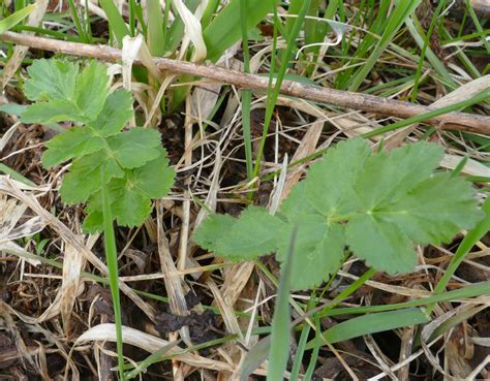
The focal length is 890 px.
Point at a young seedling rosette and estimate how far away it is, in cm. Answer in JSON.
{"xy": [354, 213], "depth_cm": 28.1}
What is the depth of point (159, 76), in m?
0.368
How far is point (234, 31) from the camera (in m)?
0.356
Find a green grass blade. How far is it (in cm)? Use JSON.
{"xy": [113, 268], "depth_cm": 28.6}
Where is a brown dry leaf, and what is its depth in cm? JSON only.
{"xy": [150, 346], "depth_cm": 33.1}
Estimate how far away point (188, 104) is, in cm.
38.3
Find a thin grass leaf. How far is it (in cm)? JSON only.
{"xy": [281, 320], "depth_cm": 25.4}
